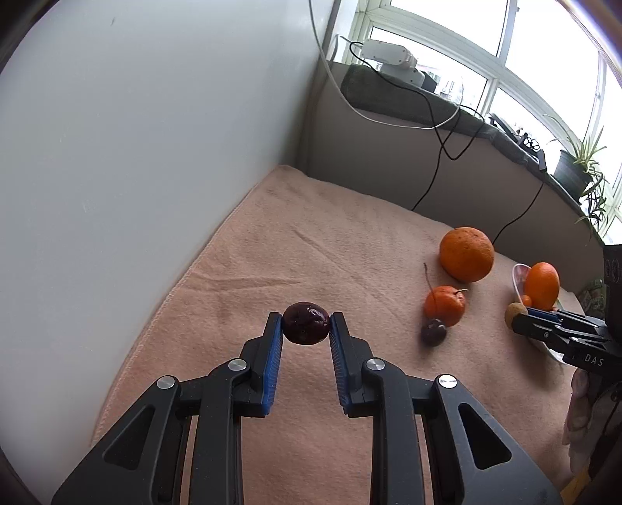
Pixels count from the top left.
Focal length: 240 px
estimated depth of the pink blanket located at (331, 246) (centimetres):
23.8
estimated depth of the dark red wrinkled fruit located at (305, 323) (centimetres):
10.7
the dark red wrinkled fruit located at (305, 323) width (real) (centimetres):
2.3
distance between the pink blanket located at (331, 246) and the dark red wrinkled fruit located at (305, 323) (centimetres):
14.0
